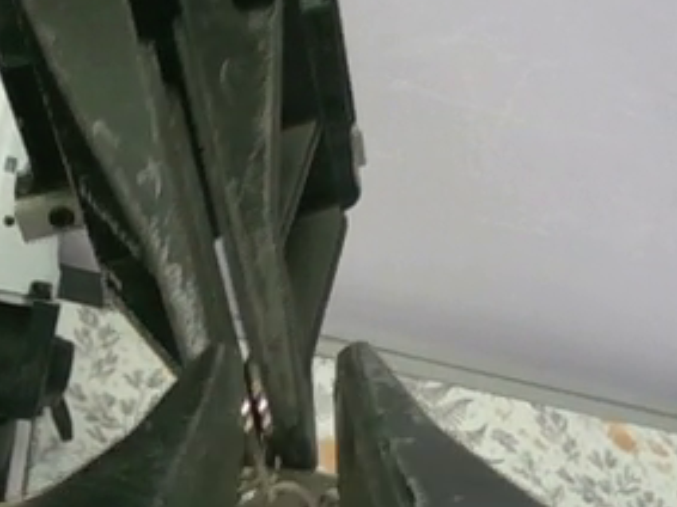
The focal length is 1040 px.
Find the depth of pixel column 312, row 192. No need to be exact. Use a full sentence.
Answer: Pixel column 312, row 192 sits 0.22 m from the camera.
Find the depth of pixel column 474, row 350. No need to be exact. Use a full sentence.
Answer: Pixel column 474, row 350 sits 1.03 m from the camera.
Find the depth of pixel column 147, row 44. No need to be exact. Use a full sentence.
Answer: Pixel column 147, row 44 sits 0.18 m from the camera.
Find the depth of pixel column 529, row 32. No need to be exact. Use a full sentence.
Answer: Pixel column 529, row 32 sits 0.85 m from the camera.
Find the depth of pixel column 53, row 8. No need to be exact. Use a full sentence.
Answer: Pixel column 53, row 8 sits 0.17 m from the camera.
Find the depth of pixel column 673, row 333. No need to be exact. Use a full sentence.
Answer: Pixel column 673, row 333 sits 1.06 m from the camera.
